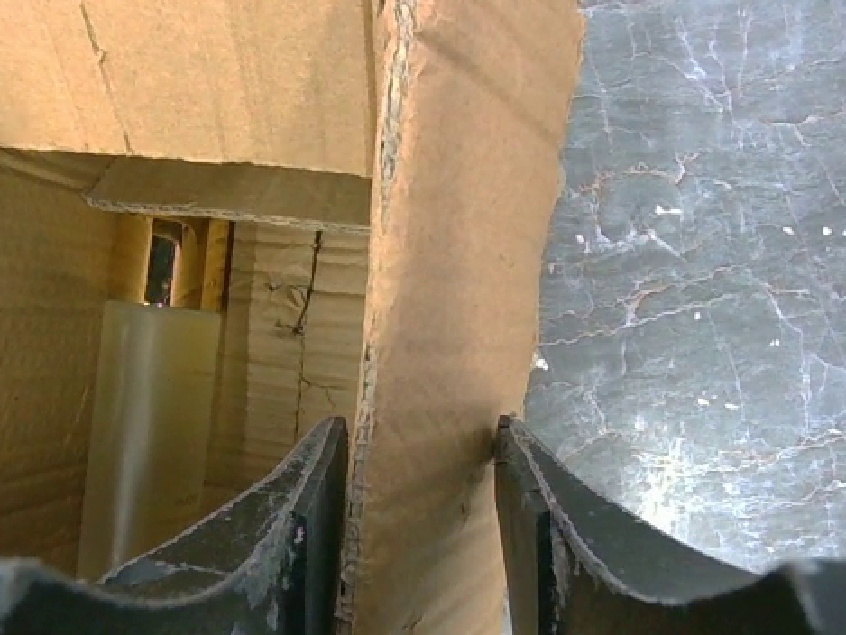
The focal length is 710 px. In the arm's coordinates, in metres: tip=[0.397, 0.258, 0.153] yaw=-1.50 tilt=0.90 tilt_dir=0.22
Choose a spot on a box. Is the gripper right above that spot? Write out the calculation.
Box: at (345, 87)
Going straight down, the gripper lands at: (421, 437)
Error right in the picture ~ -0.014 m
Error up in the picture ~ 0.074 m
Picture right, in the arm's axes = (cos(yaw), sin(yaw)) = (cos(-1.50), sin(-1.50)) = (0.071, -0.997)
Picture up, in the arm's axes = (-sin(yaw), cos(yaw)) = (0.997, 0.071)
Move = error right * picture right + error up * picture up = -0.014 * (0.071, -0.997) + 0.074 * (0.997, 0.071) = (0.073, 0.019) m
Target = tip + move = (0.397, 0.258) + (0.073, 0.019) = (0.470, 0.277) m
Length of the move = sqrt(0.073**2 + 0.019**2) = 0.075 m
Lined up (within 0.02 m)? 0.075 >= 0.02, so no
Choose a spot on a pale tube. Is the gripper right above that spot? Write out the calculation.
Pale tube: at (159, 350)
Going straight down, the gripper lands at: (421, 437)
Error right in the picture ~ -0.117 m
Error up in the picture ~ 0.020 m
Picture right, in the arm's axes = (cos(yaw), sin(yaw)) = (cos(-1.50), sin(-1.50)) = (0.071, -0.997)
Picture up, in the arm's axes = (-sin(yaw), cos(yaw)) = (0.997, 0.071)
Move = error right * picture right + error up * picture up = -0.117 * (0.071, -0.997) + 0.020 * (0.997, 0.071) = (0.012, 0.118) m
Target = tip + move = (0.397, 0.258) + (0.012, 0.118) = (0.409, 0.376) m
Length of the move = sqrt(0.012**2 + 0.118**2) = 0.119 m
Lined up (within 0.02 m)? 0.119 >= 0.02, so no
